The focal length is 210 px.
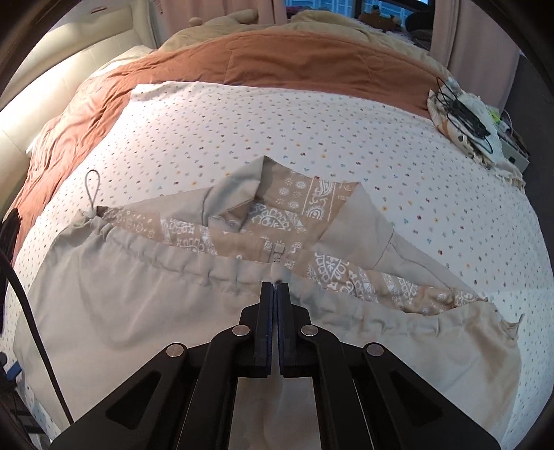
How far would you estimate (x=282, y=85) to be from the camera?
0.511 metres

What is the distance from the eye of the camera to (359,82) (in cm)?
48.7

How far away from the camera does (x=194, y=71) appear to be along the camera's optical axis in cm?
50.7

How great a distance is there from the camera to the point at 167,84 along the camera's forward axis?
519 mm

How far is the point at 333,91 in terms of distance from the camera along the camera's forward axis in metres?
0.510

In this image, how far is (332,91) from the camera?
20.06 inches

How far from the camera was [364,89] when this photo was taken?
0.497m

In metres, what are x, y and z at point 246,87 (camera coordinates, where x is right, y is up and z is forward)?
(-0.075, 0.433, 0.519)

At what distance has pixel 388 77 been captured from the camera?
45.7 centimetres

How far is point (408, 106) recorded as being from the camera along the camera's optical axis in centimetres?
47.4

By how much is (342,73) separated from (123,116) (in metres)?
0.721

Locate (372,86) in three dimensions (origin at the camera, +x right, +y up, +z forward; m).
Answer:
(0.307, 0.457, 0.488)

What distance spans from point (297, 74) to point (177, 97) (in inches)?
14.50

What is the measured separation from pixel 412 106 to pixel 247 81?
509 millimetres

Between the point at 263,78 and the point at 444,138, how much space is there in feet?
1.771

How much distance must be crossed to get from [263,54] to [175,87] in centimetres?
29.6

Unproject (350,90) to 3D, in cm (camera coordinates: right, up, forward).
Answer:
(23.4, 43.4, 50.4)
